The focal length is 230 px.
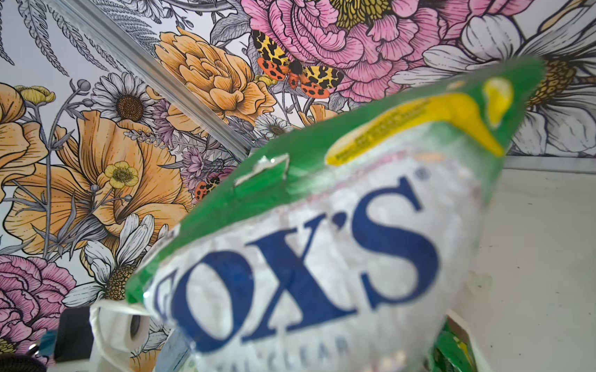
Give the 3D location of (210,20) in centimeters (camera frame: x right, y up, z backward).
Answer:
(-13.5, 23.8, -36.0)

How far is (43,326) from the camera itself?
0.443 metres

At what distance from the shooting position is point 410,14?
255 millimetres

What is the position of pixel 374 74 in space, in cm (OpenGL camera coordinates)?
(11.0, 14.9, -33.8)

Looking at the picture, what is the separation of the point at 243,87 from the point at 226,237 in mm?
465

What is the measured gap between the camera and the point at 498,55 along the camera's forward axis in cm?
26.0

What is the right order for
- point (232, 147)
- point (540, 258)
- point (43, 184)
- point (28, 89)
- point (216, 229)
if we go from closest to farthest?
point (216, 229), point (540, 258), point (28, 89), point (43, 184), point (232, 147)

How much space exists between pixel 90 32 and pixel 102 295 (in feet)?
1.660

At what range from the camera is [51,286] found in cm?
44.5

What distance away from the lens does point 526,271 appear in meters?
0.307

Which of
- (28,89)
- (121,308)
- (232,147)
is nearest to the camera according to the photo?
(121,308)

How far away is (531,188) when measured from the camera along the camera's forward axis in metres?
0.340

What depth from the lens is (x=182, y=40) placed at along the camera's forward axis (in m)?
0.425

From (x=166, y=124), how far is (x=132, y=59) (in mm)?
139

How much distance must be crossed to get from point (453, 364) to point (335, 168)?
0.808 feet

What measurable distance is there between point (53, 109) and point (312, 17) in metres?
0.484

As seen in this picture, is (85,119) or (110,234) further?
(110,234)

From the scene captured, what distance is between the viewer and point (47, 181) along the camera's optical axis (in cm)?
42.4

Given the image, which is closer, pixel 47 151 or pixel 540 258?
pixel 540 258

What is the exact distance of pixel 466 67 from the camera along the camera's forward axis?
28.3 cm

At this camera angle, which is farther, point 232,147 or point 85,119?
point 232,147

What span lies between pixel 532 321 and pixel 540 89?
0.844 ft

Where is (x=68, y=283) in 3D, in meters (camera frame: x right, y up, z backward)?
(-0.463, -0.184, -0.464)
